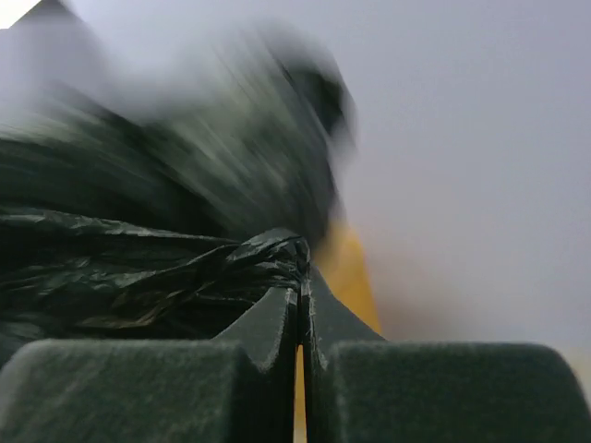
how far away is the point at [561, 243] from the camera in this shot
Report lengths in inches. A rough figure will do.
roughly 26 inches
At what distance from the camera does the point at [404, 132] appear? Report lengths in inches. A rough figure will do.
roughly 27 inches
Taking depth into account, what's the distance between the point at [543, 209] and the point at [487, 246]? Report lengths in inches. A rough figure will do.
roughly 5 inches
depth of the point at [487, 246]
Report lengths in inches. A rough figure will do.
roughly 28 inches
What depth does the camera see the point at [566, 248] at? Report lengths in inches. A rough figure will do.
roughly 26 inches
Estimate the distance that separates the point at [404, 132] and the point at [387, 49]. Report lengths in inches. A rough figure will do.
roughly 5 inches
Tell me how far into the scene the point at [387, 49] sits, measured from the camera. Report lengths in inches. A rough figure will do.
roughly 26 inches
